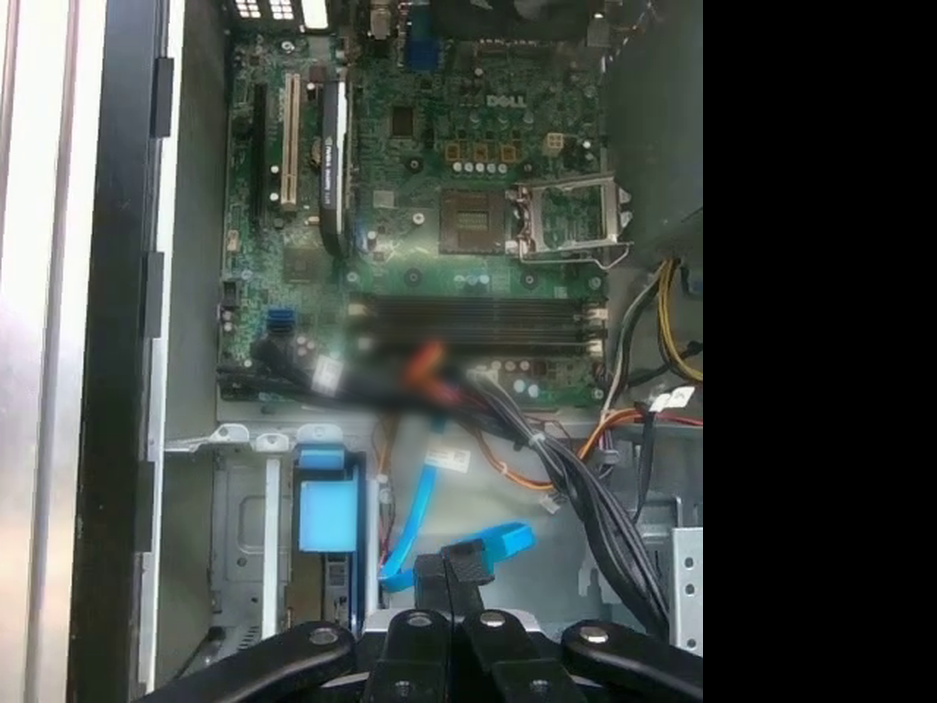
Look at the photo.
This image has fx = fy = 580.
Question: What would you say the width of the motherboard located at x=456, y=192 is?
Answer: My estimate is 0.243 m.

